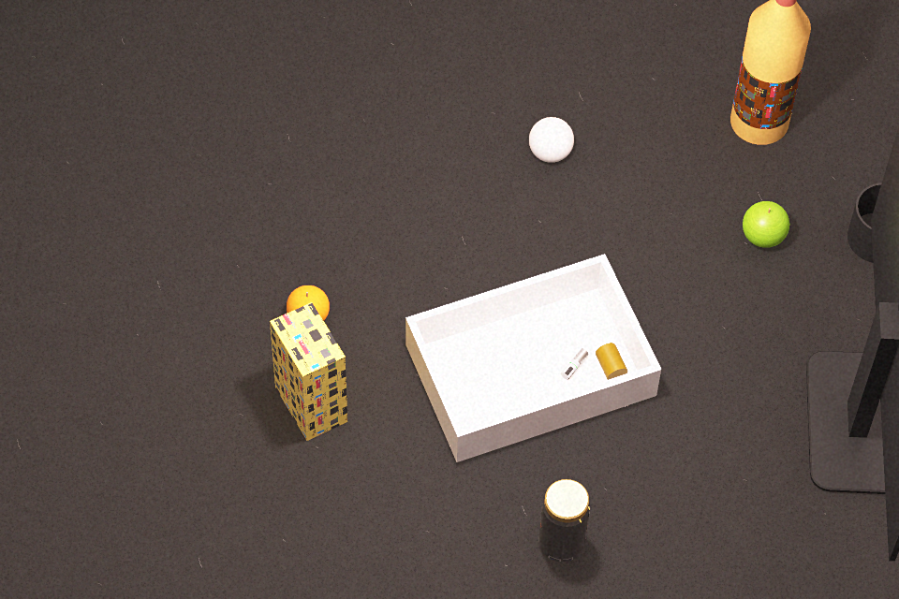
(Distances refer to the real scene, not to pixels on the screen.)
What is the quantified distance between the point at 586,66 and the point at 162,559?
3.343 ft

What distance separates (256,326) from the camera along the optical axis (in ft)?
11.62

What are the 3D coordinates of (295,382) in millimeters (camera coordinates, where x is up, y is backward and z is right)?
(-111, -3351, -207)

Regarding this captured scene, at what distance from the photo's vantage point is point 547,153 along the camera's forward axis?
3.65 meters

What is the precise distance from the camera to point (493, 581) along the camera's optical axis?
3343mm

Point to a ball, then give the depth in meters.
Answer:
[551, 139], 3.645 meters

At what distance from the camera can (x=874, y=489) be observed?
3.41 m

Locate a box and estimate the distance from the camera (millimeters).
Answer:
(309, 371), 3296 millimeters

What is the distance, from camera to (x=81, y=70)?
3770mm

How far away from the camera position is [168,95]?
374.8cm

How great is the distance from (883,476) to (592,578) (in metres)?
0.43

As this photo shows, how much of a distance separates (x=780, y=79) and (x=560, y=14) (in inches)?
16.48

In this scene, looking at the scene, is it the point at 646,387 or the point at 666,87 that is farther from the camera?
the point at 666,87

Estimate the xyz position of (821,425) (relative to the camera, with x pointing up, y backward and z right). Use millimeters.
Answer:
(-175, -3464, 517)

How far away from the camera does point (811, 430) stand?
345.9cm

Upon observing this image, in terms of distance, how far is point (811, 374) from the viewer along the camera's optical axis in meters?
3.51

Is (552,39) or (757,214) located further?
(552,39)

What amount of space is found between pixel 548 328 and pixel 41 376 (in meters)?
0.72

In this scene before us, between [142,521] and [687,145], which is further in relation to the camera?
[687,145]
